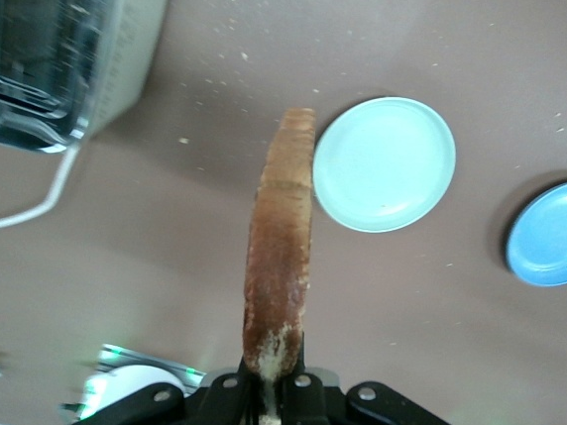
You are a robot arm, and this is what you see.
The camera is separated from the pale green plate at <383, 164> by 54.0 cm.
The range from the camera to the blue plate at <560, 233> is 61.0 cm.
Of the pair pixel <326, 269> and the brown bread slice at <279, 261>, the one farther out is pixel <326, 269>.
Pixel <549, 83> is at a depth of 50.1 cm.
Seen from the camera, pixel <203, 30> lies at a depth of 45.1 cm.
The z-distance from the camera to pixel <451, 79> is 49.3 cm.
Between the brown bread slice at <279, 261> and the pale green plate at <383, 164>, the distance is 45.7 cm.
